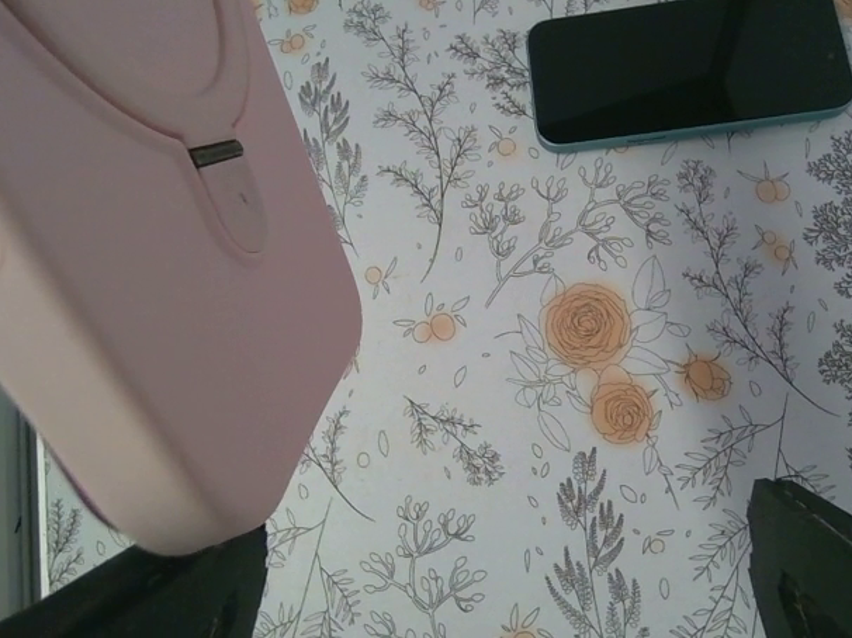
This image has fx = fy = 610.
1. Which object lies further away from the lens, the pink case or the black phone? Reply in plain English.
The black phone sits farther back.
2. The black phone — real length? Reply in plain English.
About 15 cm.
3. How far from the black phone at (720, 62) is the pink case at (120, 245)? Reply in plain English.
Around 28 cm.
